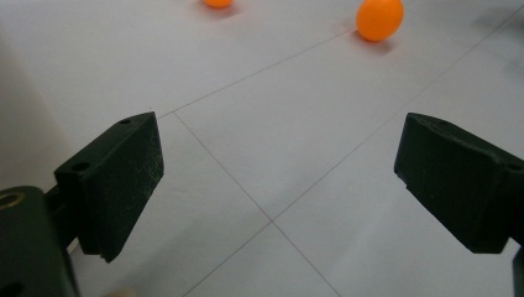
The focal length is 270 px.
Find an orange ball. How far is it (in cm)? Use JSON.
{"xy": [381, 12], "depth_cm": 22.9}
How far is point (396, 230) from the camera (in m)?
0.141
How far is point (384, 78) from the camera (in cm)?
22.3
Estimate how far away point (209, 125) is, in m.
0.166
